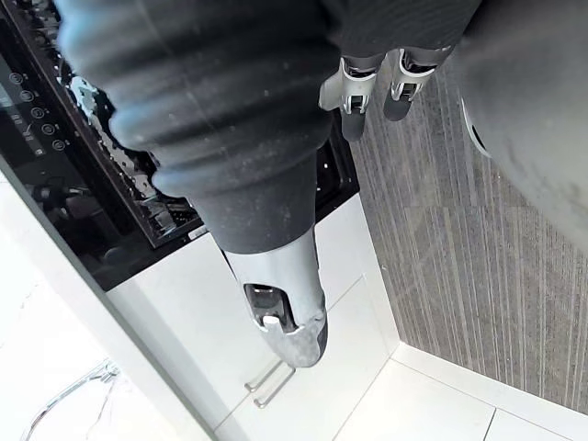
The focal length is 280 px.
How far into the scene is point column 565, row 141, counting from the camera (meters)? 0.074 m.
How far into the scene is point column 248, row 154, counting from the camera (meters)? 0.051 m.
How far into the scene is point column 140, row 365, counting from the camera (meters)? 0.475 m.
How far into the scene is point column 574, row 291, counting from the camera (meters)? 0.620 m.
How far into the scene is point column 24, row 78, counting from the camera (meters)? 0.396 m.
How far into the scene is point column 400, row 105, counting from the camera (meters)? 0.176 m.
